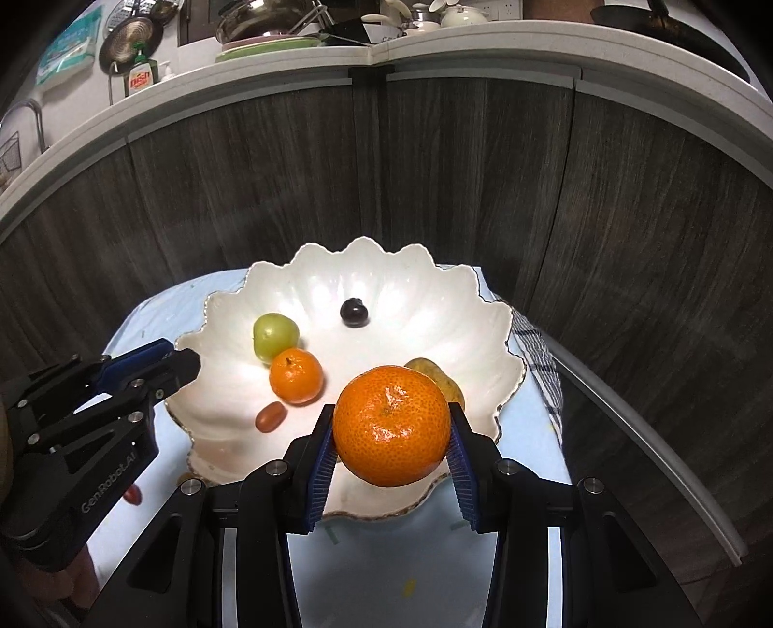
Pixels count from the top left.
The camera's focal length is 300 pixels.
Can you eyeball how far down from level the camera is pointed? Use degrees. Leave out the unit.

43

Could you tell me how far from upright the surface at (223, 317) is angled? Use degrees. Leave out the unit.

30

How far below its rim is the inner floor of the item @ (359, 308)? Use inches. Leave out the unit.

2.4

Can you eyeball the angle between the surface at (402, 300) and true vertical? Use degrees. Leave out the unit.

49

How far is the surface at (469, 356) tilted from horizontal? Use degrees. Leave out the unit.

48

